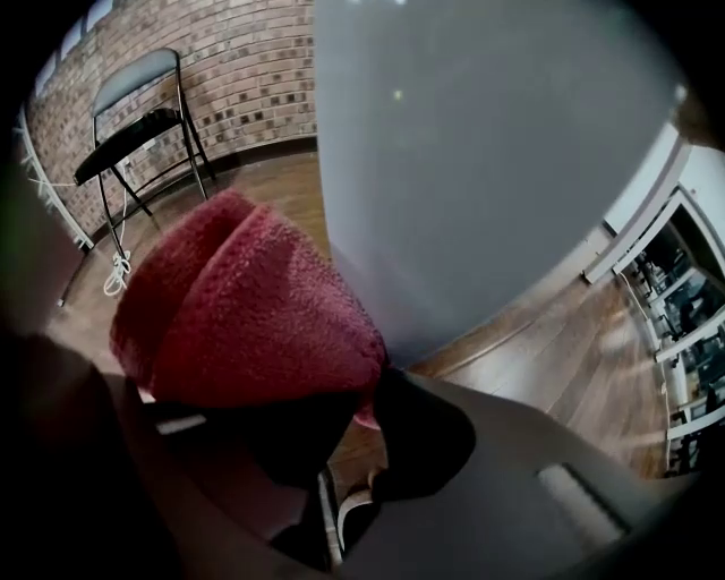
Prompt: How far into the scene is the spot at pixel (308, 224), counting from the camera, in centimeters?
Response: 41.2 cm

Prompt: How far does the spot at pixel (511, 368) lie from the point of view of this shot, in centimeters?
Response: 22.9 cm

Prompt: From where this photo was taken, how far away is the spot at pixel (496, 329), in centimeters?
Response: 27.4 cm

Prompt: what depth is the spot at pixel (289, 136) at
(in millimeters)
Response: 713 mm

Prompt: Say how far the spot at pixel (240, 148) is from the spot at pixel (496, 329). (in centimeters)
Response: 130.9 cm

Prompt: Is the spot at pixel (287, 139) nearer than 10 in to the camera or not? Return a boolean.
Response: false

